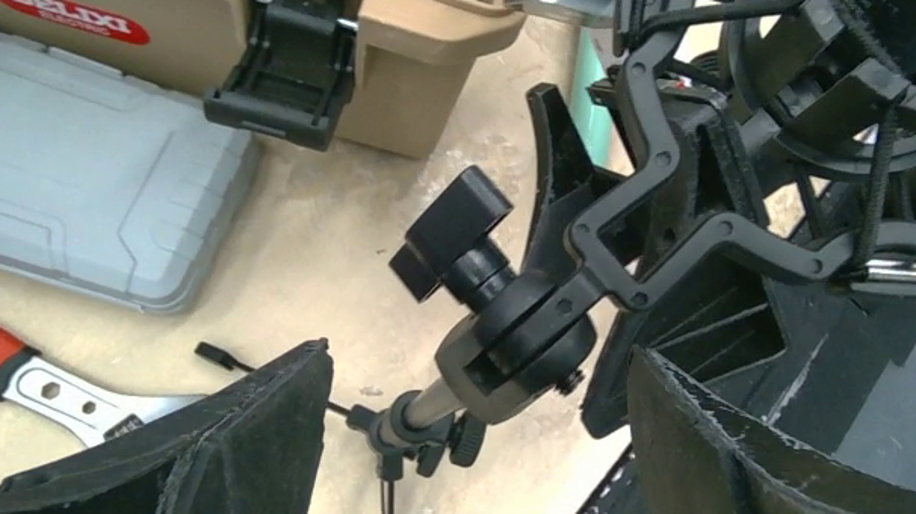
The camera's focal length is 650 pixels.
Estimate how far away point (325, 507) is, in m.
0.359
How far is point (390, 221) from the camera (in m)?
0.426
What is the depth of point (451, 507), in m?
0.378
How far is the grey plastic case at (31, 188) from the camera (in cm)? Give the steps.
Real size ≈ 12.2 cm
Opposite edges: (8, 268), (73, 54)
Size in pixels = √((73 - 8)² + (268 - 54)²) = 224 px
Distance from the camera = focal length × real size / size in pixels = 650 × 12.2 / 224 = 35.4 cm
